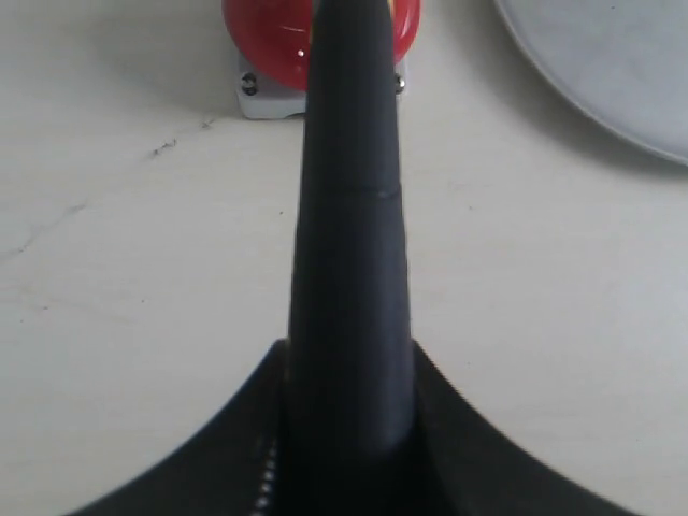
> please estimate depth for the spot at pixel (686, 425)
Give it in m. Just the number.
0.259
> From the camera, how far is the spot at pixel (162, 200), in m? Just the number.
0.267
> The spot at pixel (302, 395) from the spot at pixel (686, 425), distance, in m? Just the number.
0.258
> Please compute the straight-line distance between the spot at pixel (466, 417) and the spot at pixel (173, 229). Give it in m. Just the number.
0.213
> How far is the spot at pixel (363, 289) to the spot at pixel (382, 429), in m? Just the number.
0.021
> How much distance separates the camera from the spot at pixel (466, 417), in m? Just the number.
0.080
